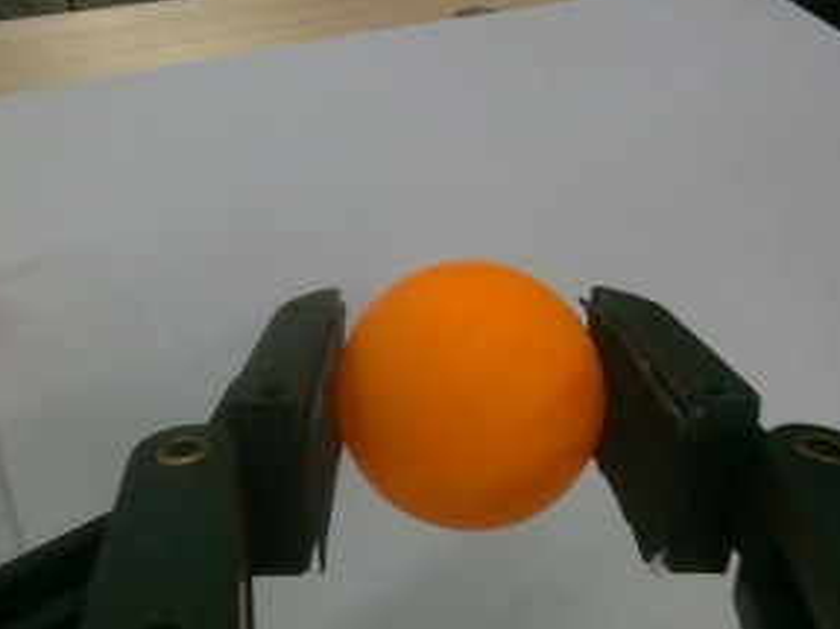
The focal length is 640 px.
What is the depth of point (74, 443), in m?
0.189
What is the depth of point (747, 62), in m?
0.421
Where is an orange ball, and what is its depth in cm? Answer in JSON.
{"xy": [469, 393], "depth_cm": 7.3}
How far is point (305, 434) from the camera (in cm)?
7.3
